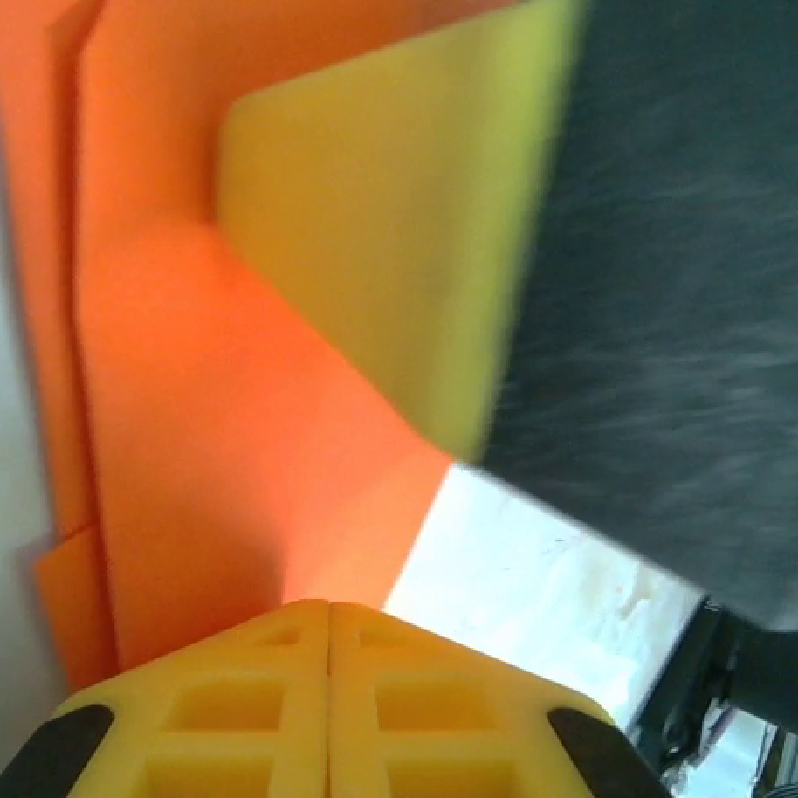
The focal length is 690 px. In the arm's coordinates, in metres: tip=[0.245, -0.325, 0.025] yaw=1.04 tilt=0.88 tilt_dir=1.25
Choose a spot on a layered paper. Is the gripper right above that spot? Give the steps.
Layered paper: pixel (215, 432)
Spot straight below the gripper: (275, 604)
Error right in the image ≈ -0.010 m
Error up in the image ≈ 0.029 m
Image right, in the arm's axes = (cos(yaw), sin(yaw)) = (cos(1.04), sin(1.04)) = (0.506, 0.862)
Image up, in the arm's axes = (-sin(yaw), cos(yaw)) = (-0.862, 0.506)
Move = error right * image right + error up * image up = -0.010 * (0.506, 0.862) + 0.029 * (-0.862, 0.506) = (-0.030, 0.006) m
Goal = tip + move = (0.245, -0.325) + (-0.030, 0.006) = (0.215, -0.319) m
Length of the move = sqrt((-0.030)^2 + 0.006^2) = 0.031 m
Lined up (within 0.02 m)? 0.031 >= 0.02, so no
